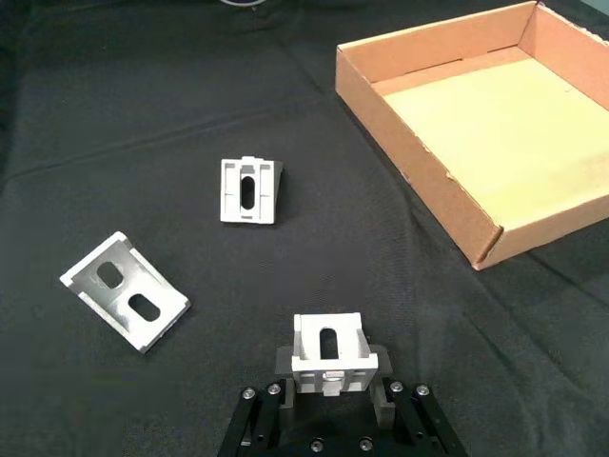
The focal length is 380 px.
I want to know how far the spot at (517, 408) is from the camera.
7.1 inches

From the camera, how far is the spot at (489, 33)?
13.6 inches

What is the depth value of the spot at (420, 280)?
8.7 inches

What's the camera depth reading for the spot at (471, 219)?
8.3 inches

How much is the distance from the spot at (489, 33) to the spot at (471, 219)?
9.2 inches

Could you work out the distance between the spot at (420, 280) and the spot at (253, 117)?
7.3 inches

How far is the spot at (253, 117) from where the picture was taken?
12.2 inches

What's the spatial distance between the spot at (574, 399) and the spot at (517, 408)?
1.2 inches

